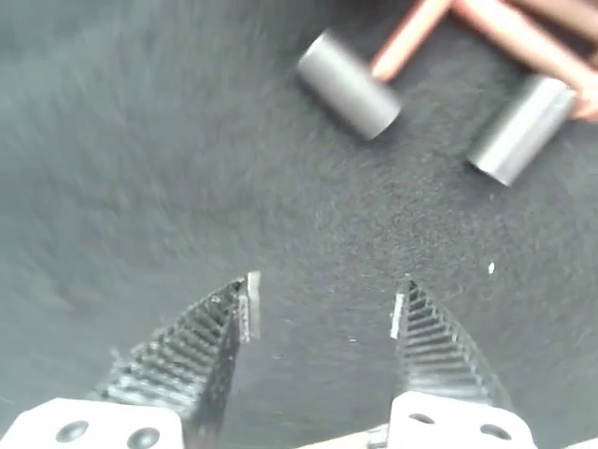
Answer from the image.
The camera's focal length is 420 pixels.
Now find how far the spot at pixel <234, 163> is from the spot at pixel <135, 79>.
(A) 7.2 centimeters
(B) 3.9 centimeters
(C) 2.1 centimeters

B

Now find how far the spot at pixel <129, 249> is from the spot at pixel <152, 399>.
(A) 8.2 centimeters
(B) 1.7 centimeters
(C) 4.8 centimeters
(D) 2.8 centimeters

A

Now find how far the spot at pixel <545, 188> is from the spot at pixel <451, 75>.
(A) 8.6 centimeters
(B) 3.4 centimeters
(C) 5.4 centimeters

C

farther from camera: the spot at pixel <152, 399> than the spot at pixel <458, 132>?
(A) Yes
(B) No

B

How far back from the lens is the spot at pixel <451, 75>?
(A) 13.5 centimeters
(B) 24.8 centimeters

A

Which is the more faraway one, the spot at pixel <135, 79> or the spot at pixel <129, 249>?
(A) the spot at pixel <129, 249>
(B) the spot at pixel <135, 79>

A

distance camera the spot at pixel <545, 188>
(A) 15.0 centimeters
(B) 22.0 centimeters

A

